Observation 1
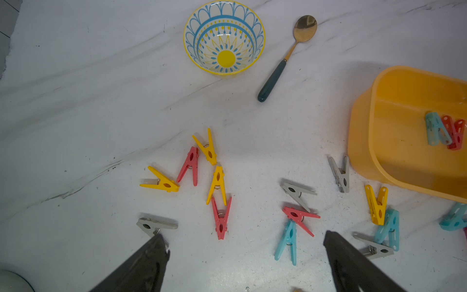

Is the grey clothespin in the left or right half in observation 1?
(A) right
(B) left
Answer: (A)
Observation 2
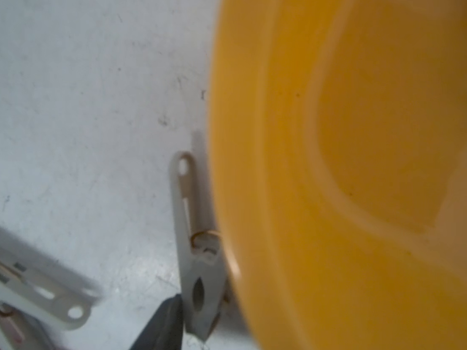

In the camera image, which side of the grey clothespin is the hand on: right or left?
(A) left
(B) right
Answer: (B)
